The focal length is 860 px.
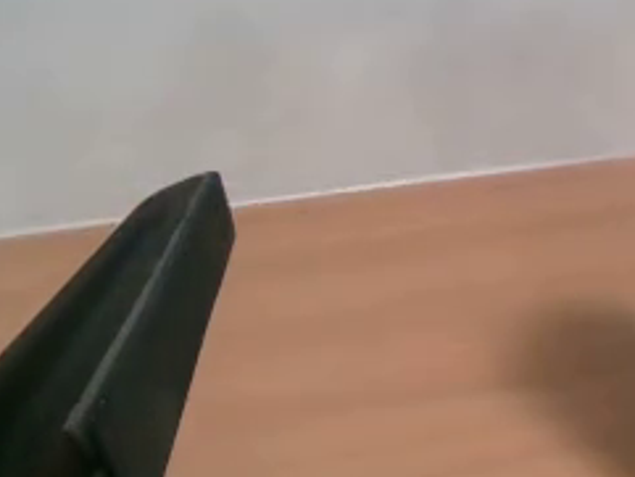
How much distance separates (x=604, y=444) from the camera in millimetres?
609

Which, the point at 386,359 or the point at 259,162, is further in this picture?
the point at 259,162

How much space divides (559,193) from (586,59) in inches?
6.11

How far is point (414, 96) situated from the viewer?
36.49 inches

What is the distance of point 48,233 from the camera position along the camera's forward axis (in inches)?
36.82

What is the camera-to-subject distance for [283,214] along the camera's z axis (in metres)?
0.921

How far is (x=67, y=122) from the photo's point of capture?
2.997ft

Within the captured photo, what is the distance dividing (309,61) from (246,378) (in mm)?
350

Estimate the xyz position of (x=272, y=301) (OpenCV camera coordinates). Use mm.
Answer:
(-36, 57, 796)

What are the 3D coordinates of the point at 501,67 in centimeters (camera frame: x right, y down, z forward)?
(20.3, -18.8, 91.6)

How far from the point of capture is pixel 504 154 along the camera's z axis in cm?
97.9

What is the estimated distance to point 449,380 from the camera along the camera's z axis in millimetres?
685

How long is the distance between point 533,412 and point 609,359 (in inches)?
3.62

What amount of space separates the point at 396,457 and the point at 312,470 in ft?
0.200

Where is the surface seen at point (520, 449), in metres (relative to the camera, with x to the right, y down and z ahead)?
(0.150, 0.156, 0.615)

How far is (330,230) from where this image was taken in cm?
88.4

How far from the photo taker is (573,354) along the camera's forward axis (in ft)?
2.266

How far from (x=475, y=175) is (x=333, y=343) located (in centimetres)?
33.9

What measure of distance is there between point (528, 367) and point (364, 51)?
0.385 m

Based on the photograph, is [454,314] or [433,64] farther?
[433,64]
